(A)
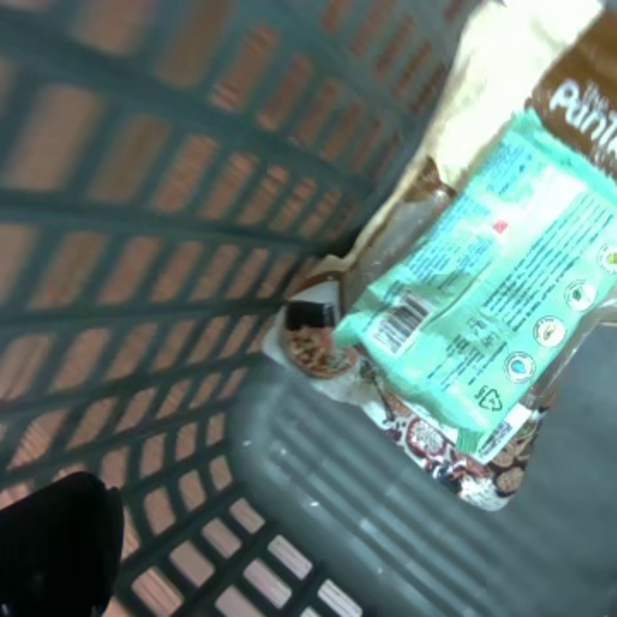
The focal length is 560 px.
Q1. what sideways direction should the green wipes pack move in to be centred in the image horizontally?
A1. Left

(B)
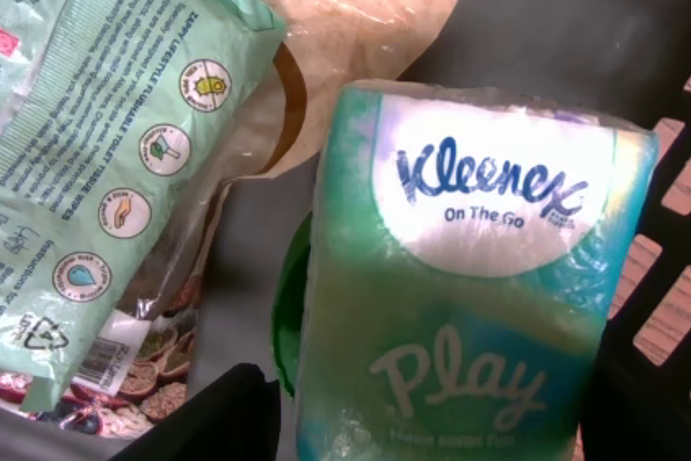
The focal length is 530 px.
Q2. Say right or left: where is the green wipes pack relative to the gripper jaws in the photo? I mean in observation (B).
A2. Left

